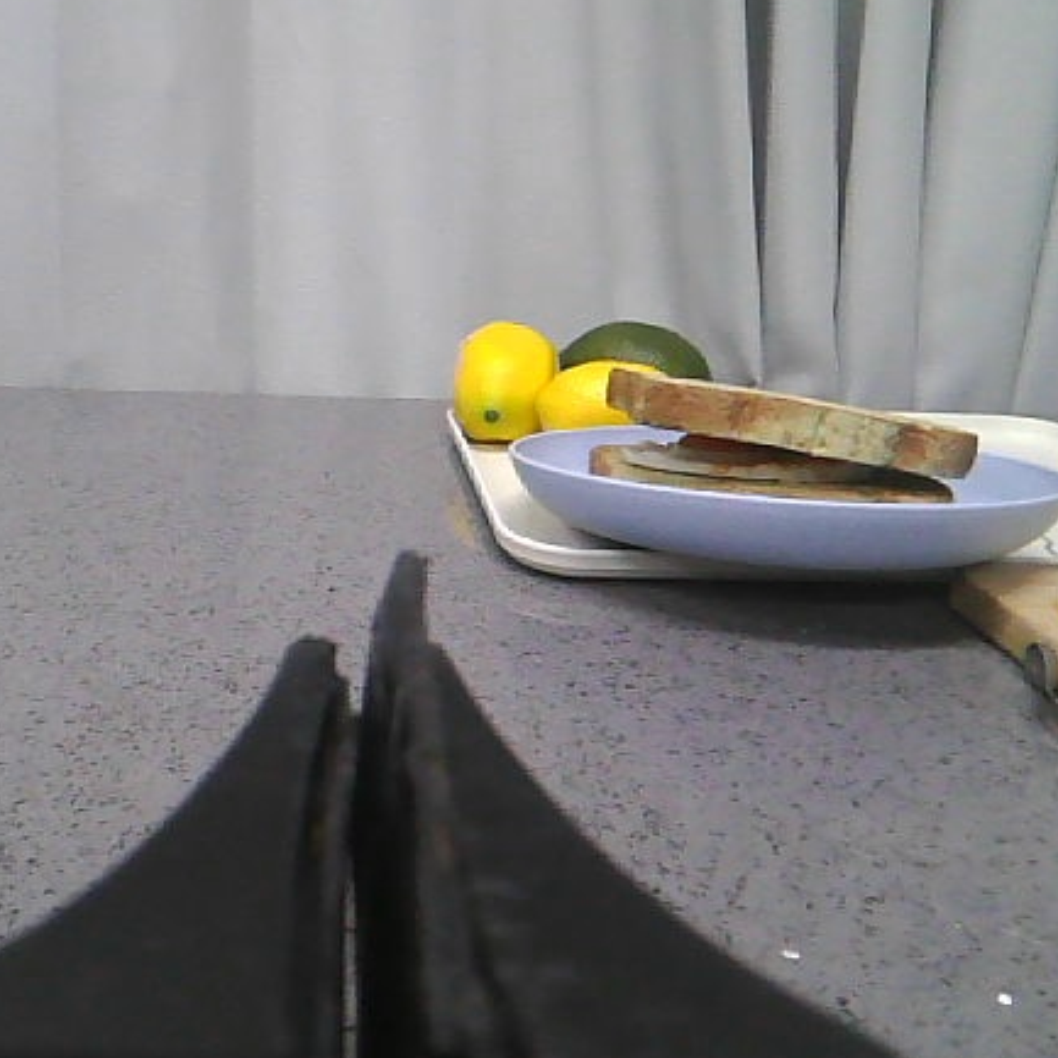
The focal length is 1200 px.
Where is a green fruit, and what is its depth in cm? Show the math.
Pixel: (638, 350)
Edges: (571, 342), (702, 353)
Size in the image = √((702 − 571)² + (353 − 342)²) = 131 px
Real size ≈ 7.4 cm
Distance from the camera = focal length × real size ÷ size in the image = 1200 × 7.4 ÷ 131 = 67.8 cm
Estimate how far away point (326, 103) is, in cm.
75.3
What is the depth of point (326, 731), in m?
0.10
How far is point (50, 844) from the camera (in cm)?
30.0
